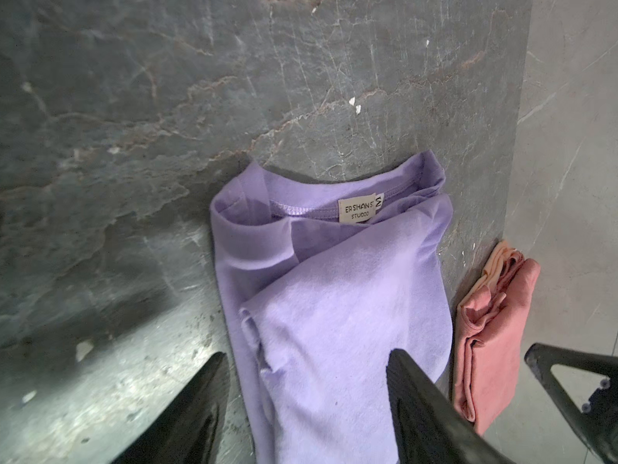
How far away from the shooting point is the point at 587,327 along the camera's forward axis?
1.650ft

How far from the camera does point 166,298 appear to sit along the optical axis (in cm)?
10.6

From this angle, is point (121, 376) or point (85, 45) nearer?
point (85, 45)

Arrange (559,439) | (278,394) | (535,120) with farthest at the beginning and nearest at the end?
(559,439), (535,120), (278,394)

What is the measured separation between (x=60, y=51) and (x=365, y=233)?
0.143 meters

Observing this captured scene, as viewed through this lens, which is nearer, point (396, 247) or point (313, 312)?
point (313, 312)

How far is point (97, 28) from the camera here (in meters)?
0.078

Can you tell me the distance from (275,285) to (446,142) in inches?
9.60

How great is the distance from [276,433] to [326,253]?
8.6 centimetres

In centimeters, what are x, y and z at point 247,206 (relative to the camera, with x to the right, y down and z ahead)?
(-2.8, -1.1, 11.8)

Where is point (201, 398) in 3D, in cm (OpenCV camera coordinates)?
(-3.0, 4.3, 7.3)

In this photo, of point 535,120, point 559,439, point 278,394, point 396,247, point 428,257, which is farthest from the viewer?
point 559,439

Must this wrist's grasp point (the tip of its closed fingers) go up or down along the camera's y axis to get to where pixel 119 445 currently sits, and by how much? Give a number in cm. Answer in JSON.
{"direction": "down", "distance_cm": 3.0}

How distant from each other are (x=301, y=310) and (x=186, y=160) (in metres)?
0.078

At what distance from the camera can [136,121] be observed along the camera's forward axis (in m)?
0.089

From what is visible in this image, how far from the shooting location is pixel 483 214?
0.399 meters

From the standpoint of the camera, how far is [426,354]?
0.210m

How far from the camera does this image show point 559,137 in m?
0.462

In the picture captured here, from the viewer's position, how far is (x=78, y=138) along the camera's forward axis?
8.0 cm

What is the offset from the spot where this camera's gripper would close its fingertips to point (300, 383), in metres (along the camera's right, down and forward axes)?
(-0.004, 0.023, 0.036)

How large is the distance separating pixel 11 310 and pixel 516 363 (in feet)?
1.965

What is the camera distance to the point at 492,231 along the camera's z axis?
45.1 centimetres

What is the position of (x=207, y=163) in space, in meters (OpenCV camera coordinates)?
(-0.042, -0.027, 0.107)

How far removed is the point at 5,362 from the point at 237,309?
0.071 m

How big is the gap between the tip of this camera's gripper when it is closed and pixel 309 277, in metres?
0.039

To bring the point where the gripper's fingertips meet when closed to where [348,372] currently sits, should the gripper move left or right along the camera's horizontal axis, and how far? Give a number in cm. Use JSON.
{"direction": "right", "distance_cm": 2.4}

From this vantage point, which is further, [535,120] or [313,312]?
[535,120]
